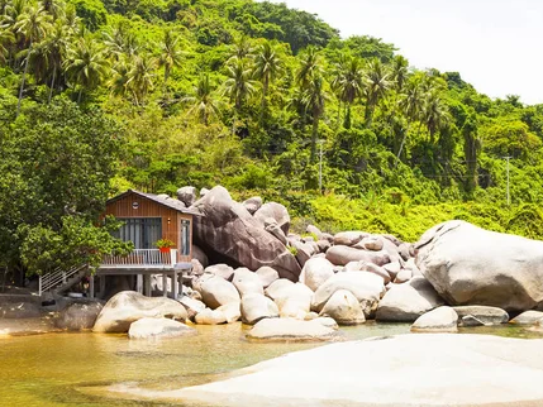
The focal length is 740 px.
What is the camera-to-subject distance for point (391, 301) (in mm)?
31090

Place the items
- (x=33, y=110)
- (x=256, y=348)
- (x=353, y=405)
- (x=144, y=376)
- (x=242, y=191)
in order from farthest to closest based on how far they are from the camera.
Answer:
(x=242, y=191), (x=33, y=110), (x=256, y=348), (x=144, y=376), (x=353, y=405)

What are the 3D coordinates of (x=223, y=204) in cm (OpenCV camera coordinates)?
(-247, 3, 3787)

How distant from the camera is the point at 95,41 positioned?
71.1 metres

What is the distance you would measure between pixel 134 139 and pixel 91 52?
36.8ft

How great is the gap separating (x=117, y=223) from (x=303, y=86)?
42.6 meters

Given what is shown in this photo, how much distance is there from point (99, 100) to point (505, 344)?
57.9 meters

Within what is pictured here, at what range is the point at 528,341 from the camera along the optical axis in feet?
55.9

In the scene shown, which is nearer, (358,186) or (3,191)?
(3,191)

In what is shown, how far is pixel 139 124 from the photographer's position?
187 feet

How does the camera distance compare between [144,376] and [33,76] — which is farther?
[33,76]

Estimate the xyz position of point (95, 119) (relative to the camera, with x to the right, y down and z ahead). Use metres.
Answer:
(-7.23, -3.46, 30.12)

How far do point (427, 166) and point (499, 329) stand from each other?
5323 cm

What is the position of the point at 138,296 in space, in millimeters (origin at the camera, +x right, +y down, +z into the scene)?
(-5269, 3688, 29053)

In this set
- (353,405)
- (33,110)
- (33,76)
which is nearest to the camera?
(353,405)

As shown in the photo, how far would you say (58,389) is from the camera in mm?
17173

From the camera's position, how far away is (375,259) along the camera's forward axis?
40.1 m

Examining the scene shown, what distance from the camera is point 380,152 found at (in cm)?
7534

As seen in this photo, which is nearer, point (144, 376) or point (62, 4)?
point (144, 376)

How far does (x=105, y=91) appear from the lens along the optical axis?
73.9m

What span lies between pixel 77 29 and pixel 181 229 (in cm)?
4271

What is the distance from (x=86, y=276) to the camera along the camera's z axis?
32.3 metres

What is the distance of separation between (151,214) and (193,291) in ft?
15.7
